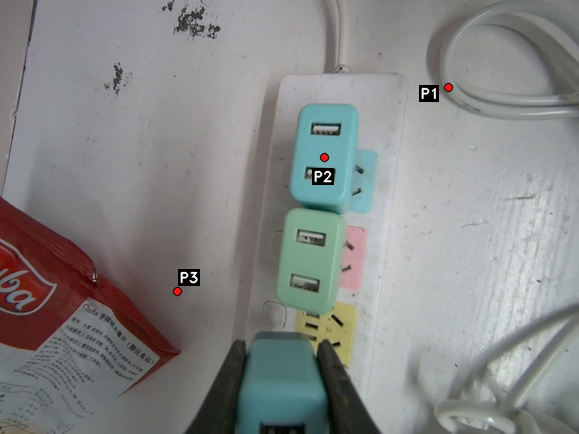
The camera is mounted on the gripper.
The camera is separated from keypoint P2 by 101 millimetres.
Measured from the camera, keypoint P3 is 205 millimetres away.
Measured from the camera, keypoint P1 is 154 millimetres away.
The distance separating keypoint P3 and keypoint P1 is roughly 242 millimetres.
